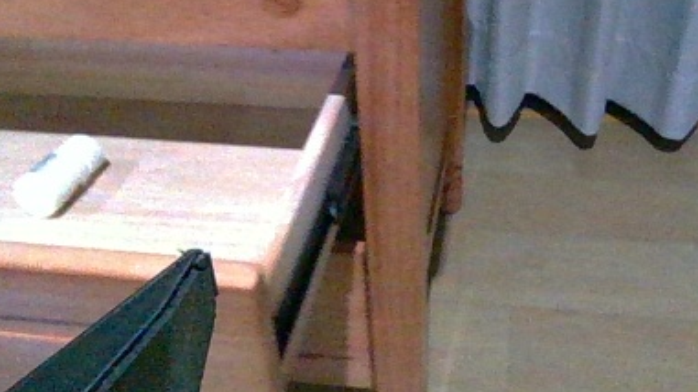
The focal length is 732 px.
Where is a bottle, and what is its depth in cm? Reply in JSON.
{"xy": [57, 172], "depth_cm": 44.1}
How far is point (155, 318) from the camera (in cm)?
8.4
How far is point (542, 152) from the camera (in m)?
1.088
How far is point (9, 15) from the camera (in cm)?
41.8
